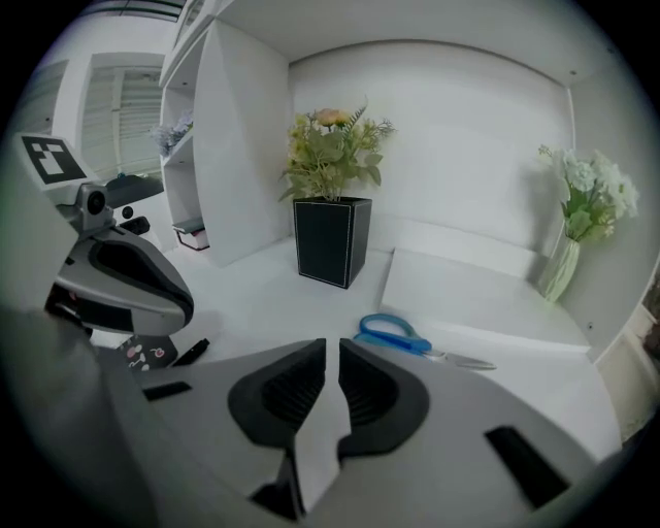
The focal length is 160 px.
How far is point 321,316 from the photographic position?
0.174 meters

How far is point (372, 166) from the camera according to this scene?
0.262 meters

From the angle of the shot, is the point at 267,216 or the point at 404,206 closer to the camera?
the point at 404,206

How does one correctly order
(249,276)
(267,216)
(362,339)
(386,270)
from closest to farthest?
(362,339) < (249,276) < (386,270) < (267,216)

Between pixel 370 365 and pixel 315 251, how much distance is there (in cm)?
16.5

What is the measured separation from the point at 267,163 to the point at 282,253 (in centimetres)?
20.6

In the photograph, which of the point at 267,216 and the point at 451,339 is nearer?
the point at 451,339

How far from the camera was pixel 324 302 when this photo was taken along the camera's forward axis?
19.4cm

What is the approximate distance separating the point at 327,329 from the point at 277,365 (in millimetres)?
100

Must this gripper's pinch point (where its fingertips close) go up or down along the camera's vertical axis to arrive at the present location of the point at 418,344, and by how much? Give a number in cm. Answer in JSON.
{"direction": "down", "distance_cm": 2.4}

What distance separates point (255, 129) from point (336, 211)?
27.6cm

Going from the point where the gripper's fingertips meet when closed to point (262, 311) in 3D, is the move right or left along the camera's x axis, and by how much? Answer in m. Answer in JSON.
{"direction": "left", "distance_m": 0.078}

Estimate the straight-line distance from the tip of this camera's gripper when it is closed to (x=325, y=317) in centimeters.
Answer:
6.6

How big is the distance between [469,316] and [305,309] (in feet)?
0.656

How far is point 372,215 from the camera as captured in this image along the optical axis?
0.329 metres

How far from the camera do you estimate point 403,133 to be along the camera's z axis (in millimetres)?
241

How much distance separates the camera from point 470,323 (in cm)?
13.6

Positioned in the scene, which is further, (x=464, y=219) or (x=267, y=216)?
(x=267, y=216)

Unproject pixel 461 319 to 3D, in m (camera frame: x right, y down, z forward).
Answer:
(0.148, 0.064, 0.144)

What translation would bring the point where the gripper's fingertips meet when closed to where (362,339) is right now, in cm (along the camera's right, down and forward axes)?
(3.4, 1.7, 2.8)

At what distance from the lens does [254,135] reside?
0.800 feet

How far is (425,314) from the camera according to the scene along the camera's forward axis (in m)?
0.156

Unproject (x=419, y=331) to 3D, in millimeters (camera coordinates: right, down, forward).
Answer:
(94, 74, 149)

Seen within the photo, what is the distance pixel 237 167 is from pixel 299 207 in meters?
0.181

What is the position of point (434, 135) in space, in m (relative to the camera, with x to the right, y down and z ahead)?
(0.197, -0.248, 0.218)

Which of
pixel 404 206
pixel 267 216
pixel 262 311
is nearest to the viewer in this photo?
pixel 262 311

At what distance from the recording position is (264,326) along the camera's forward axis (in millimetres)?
155
